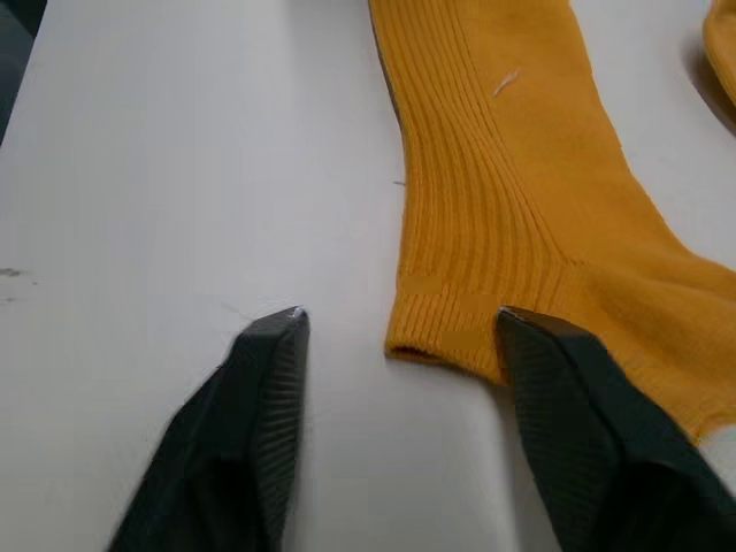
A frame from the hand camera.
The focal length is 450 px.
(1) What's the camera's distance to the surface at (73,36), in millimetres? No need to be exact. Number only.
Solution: 130
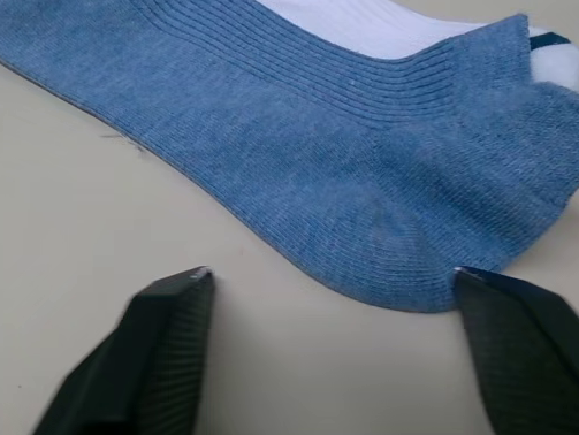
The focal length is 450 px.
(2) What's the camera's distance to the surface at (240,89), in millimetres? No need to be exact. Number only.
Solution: 131
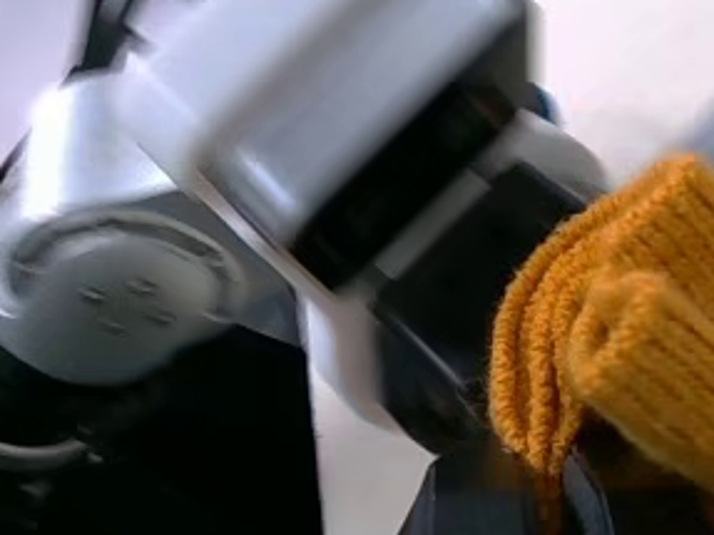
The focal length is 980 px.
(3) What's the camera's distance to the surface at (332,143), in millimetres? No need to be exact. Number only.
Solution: 112
